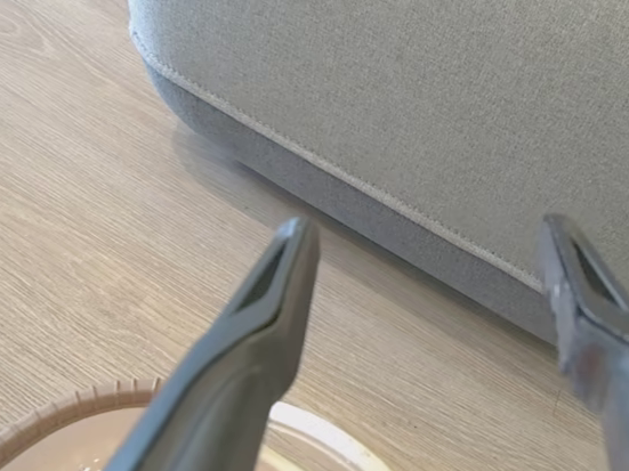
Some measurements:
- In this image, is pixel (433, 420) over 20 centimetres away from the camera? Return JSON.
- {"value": true}
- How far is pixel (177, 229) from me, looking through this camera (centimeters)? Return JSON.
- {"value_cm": 54.2}
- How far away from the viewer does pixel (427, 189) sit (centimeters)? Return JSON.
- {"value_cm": 41.3}
